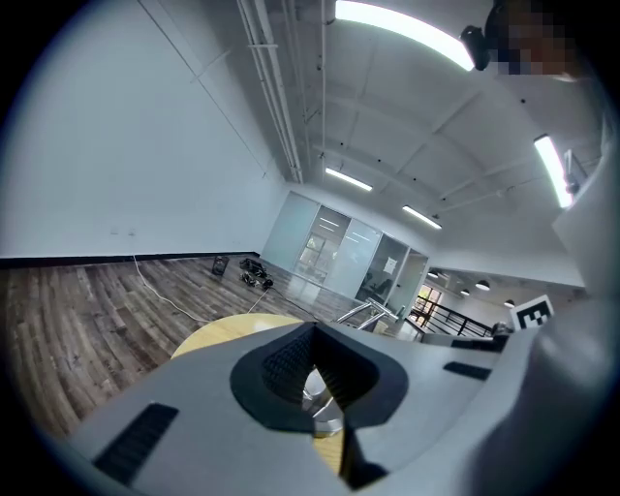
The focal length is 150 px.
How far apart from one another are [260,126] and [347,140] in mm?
2140

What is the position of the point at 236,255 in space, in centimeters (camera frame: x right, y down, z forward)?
(-190.1, 15.3, 346.9)

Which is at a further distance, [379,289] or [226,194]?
[379,289]

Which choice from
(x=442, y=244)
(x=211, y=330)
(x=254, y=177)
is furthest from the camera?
(x=442, y=244)

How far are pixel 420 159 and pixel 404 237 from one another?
2.527 m

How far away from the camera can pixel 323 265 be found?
454.2cm

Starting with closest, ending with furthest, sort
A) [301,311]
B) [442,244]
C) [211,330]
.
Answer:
[211,330] < [301,311] < [442,244]

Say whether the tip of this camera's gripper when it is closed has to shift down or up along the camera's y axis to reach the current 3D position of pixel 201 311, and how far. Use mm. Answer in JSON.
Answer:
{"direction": "down", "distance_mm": 554}

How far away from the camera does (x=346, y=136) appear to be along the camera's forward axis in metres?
3.006

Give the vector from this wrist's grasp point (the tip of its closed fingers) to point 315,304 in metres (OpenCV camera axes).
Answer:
(0.061, 1.047, 2.678)

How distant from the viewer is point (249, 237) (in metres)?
3.711

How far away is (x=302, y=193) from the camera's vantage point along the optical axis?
454.6cm

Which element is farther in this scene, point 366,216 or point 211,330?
point 366,216

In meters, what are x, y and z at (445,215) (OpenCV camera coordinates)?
(4.131, -1.049, 3.548)

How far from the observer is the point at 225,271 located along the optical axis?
230.1 centimetres

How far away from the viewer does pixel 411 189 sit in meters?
3.280

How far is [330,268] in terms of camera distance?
4515mm

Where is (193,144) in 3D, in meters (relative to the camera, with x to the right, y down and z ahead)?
(-1.463, -1.293, 1.275)

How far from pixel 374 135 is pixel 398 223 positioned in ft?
9.329

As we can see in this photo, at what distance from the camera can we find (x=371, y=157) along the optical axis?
3.326m

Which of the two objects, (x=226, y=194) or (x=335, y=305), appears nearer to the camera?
(x=226, y=194)

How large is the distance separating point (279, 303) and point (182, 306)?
1.340 m

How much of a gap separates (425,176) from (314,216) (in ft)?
10.883

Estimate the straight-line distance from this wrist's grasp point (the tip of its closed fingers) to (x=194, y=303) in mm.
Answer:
1693

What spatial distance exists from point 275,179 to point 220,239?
87.56 inches

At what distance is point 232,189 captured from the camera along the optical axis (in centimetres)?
241.6

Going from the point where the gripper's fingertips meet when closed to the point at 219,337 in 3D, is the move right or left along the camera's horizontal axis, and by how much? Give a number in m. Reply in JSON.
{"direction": "left", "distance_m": 0.231}
